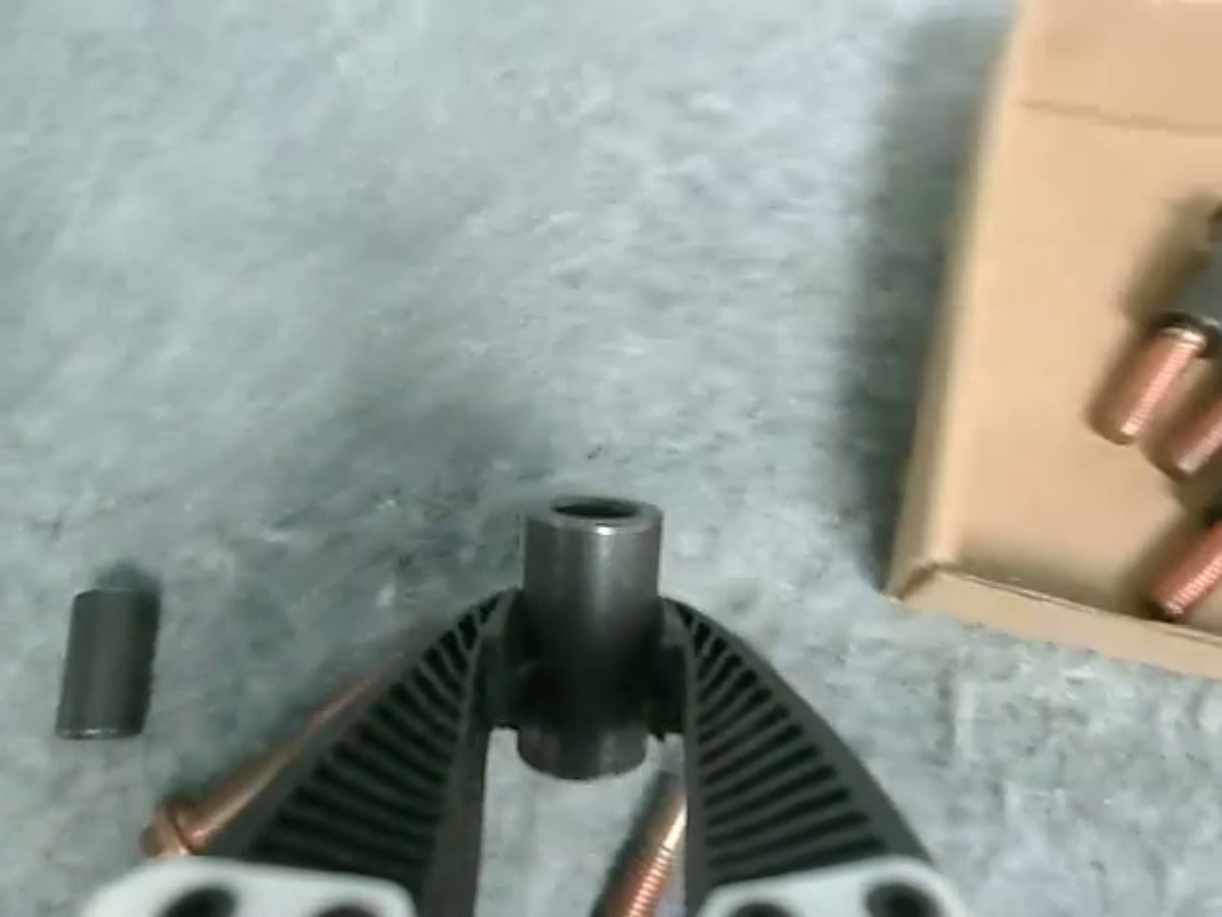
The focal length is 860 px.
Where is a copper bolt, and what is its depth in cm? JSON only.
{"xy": [1159, 363], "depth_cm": 20.9}
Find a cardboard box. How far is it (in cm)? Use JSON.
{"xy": [1037, 526], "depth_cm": 20.7}
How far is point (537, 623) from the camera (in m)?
0.118
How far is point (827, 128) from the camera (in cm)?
25.3
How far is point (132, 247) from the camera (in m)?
0.259
